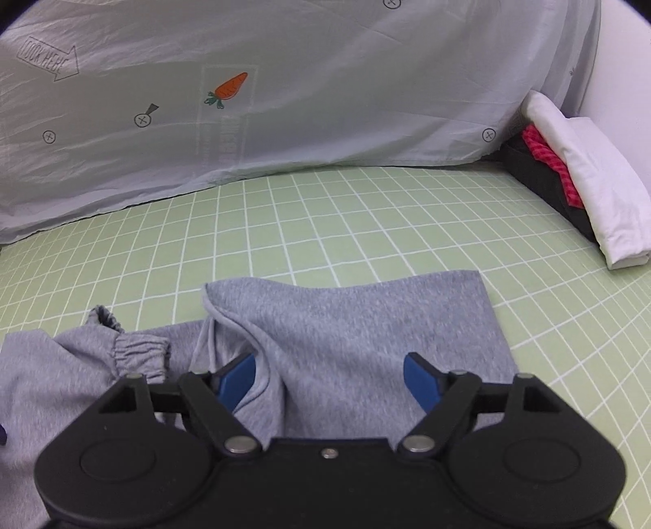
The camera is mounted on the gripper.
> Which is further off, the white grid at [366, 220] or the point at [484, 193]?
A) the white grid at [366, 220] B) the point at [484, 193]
B
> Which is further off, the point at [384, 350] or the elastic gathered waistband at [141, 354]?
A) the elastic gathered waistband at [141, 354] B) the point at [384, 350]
B
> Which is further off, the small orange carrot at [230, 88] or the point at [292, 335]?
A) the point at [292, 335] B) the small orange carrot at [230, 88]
B
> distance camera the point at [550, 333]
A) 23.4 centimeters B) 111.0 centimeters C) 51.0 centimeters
A
